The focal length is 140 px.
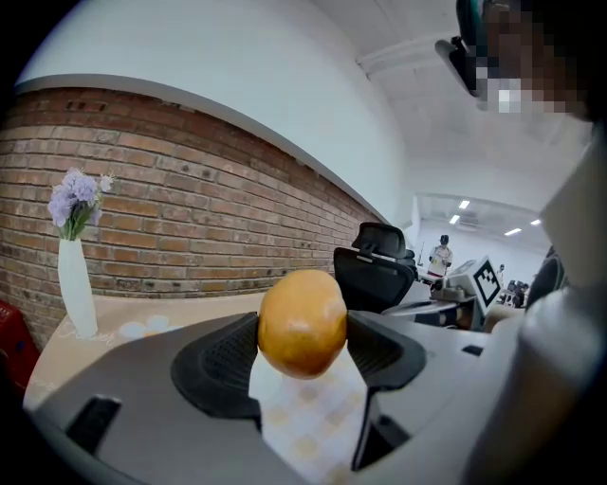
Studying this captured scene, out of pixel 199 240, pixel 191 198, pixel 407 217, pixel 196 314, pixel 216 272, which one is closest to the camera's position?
pixel 196 314

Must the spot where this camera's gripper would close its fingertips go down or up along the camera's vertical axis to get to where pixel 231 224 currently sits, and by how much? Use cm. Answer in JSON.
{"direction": "up", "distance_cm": 13.3}

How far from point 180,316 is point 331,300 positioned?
46.2cm

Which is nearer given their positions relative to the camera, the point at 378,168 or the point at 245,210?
the point at 245,210

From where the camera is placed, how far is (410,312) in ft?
0.486

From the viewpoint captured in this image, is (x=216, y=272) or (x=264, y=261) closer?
(x=216, y=272)

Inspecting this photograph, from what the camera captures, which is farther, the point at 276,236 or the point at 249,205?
the point at 276,236

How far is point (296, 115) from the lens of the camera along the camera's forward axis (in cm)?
54.6

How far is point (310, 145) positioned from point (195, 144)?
20.55 inches

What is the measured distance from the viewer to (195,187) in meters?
0.465

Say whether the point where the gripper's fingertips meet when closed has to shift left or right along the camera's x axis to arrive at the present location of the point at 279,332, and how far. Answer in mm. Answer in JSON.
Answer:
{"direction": "left", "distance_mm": 22}

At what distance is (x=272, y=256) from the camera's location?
78.0cm

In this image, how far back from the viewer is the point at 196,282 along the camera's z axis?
0.526 m

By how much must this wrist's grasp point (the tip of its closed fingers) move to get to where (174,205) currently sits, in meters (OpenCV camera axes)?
(-0.498, -0.196, 0.313)

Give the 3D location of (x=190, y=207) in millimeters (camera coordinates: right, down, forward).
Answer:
(-445, -137, 467)

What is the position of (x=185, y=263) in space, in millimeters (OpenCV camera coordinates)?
(-484, 86, 485)

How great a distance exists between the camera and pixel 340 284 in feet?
3.104

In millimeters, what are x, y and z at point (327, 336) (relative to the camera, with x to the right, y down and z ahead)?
(14, 54, 73)

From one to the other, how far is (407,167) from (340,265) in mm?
2521

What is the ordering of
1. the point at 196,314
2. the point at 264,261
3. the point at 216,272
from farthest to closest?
the point at 264,261 > the point at 216,272 > the point at 196,314

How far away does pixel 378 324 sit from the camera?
63 mm

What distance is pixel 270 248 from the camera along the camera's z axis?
0.763 metres

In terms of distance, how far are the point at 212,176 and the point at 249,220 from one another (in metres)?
0.253

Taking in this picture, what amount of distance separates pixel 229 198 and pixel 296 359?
64.8 centimetres

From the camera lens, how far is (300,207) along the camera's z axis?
0.851 meters

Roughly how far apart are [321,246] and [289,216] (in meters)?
0.381

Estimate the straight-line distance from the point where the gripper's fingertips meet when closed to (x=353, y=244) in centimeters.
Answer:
89.8
